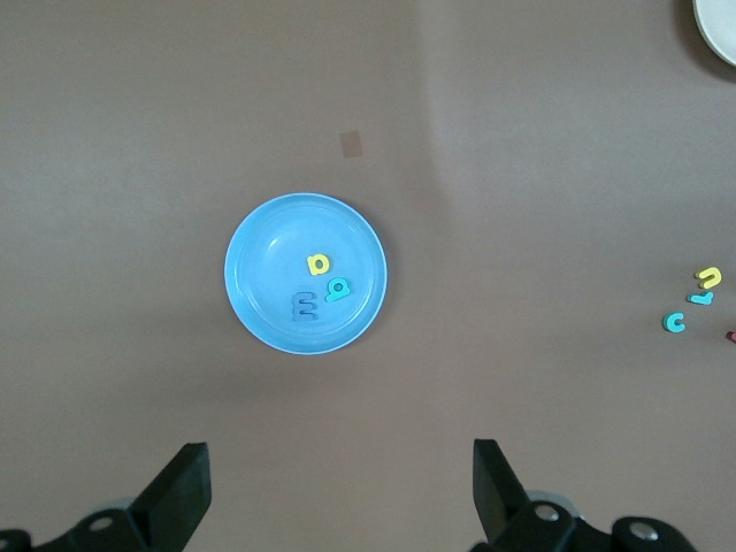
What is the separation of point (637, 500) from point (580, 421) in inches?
5.58

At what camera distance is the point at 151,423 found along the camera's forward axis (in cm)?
59.9

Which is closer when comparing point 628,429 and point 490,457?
point 490,457

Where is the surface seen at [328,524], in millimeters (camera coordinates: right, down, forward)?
(-60, 338, 613)

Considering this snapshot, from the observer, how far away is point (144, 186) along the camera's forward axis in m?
0.555

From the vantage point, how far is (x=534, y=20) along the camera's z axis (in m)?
0.517

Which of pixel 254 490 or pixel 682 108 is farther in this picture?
pixel 254 490

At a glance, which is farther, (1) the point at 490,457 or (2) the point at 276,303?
(2) the point at 276,303

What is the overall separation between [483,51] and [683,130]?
259 millimetres

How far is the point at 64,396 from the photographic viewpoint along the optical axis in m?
0.596

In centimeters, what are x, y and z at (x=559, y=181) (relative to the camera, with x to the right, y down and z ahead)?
(23.0, -12.2, 54.2)

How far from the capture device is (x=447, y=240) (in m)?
0.556

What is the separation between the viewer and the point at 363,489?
1.983ft

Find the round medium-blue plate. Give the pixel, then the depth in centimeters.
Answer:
[258,229], 54.5 centimeters

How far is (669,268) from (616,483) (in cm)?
29.5

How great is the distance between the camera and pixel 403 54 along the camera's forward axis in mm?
526

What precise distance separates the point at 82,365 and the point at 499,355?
1.809 feet

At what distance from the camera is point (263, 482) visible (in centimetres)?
60.7
